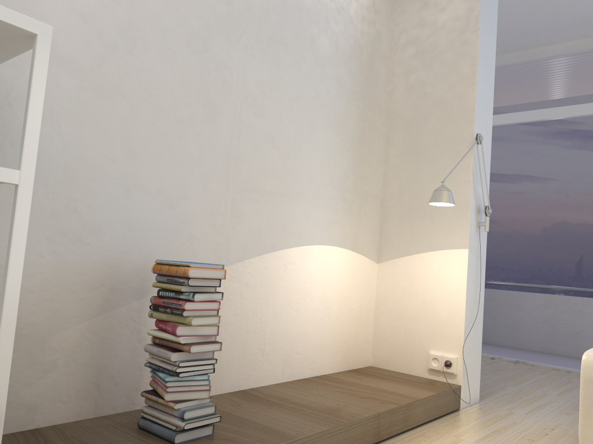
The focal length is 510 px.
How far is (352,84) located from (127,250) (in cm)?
213

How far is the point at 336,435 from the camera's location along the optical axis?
7.69 feet

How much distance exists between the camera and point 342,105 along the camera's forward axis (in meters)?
3.61

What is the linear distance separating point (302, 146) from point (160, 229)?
3.90 feet

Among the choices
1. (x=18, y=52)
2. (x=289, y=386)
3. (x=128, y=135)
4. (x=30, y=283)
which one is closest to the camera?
(x=18, y=52)

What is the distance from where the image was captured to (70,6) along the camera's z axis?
6.92ft

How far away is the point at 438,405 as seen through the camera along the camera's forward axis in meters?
3.18

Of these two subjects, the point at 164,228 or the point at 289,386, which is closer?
the point at 164,228

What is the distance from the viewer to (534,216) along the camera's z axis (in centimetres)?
998

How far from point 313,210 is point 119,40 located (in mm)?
1582

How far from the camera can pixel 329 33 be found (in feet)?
11.4

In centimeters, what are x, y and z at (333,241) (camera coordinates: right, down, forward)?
(26, 14, 353)

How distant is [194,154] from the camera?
2.61 meters

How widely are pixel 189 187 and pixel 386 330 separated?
203 centimetres

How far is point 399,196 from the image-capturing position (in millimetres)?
3933

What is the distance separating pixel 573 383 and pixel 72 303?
450 centimetres

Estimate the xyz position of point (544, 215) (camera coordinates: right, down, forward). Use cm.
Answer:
(481, -13, 999)

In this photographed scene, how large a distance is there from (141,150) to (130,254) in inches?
18.9

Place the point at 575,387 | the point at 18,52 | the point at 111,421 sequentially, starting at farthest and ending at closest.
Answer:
the point at 575,387 → the point at 111,421 → the point at 18,52

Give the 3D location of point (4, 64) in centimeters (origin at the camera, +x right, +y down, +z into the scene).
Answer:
(-109, -59, 191)

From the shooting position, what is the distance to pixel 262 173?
2982 millimetres

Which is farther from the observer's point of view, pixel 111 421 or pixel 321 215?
pixel 321 215

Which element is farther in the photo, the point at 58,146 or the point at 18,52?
the point at 58,146
